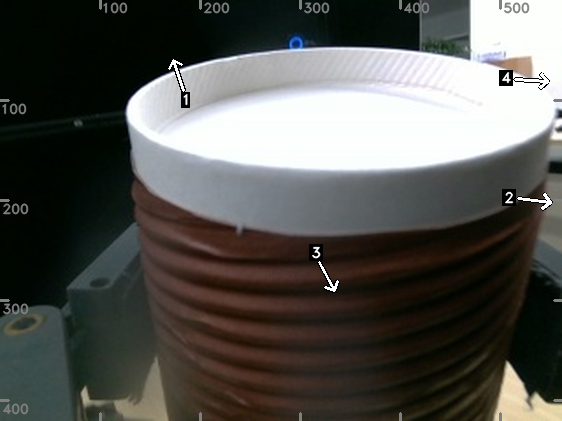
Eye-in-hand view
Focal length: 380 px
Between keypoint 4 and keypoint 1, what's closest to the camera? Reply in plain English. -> I'd say keypoint 1.
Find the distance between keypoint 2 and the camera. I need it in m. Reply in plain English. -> Maybe 1.41 metres.
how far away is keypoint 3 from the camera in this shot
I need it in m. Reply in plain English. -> It's roughly 0.05 metres from the lens.
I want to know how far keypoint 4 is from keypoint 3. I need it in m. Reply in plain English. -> Around 4.59 metres, point to point.
